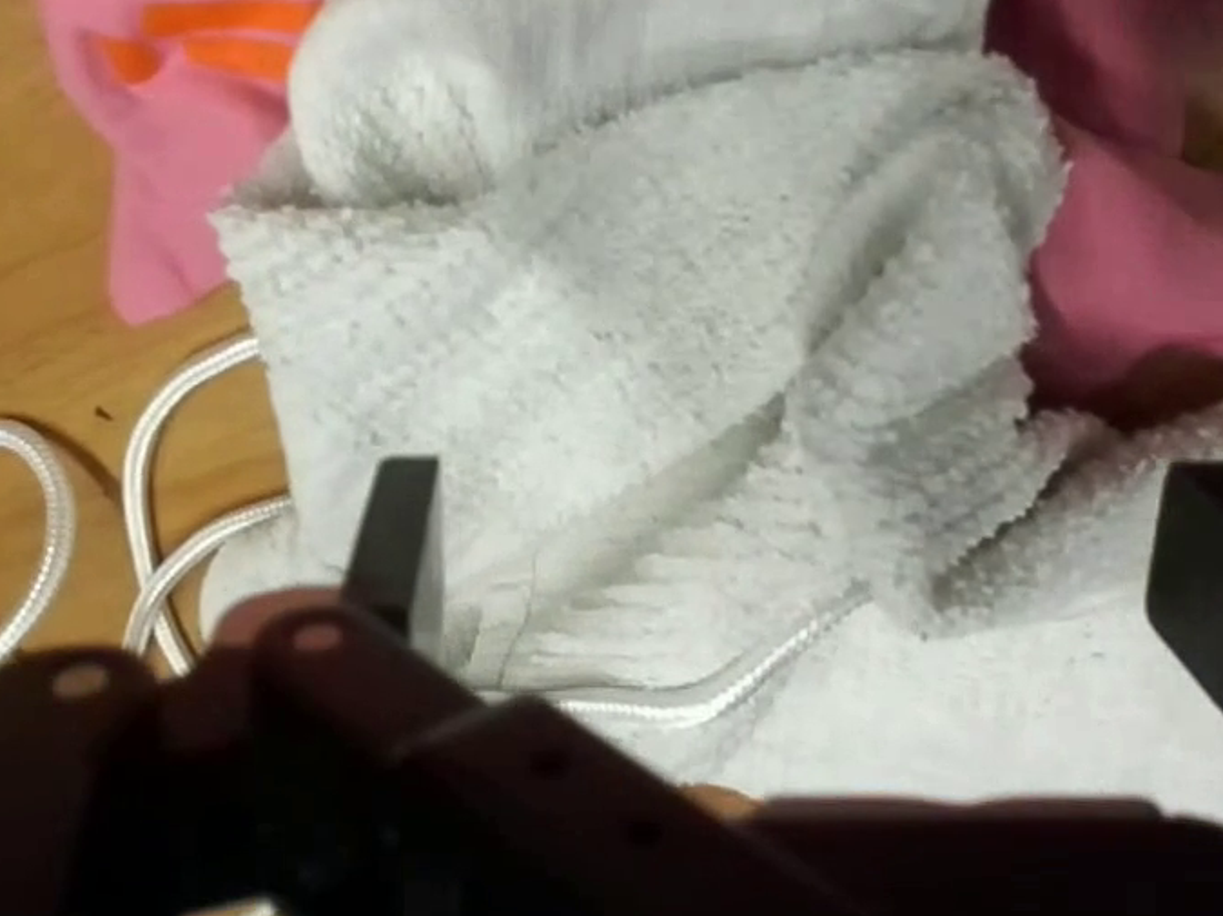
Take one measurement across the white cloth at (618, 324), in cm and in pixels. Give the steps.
Real span: about 11.6 cm
Edges: (249, 311), (1023, 340)
Span in pixels = sqrt((1023 - 249)^2 + (340 - 311)^2) = 775 px
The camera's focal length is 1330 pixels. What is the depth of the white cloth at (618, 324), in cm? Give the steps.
Depth = focal length * real span / span in pixels = 1330 * 11.6 / 775 = 19.9 cm
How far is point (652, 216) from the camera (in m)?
0.203
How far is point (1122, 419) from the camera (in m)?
0.246
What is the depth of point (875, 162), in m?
0.192
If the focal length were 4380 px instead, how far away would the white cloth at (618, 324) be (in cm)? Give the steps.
Depth = focal length * real span / span in pixels = 4380 * 11.6 / 775 = 65.6 cm
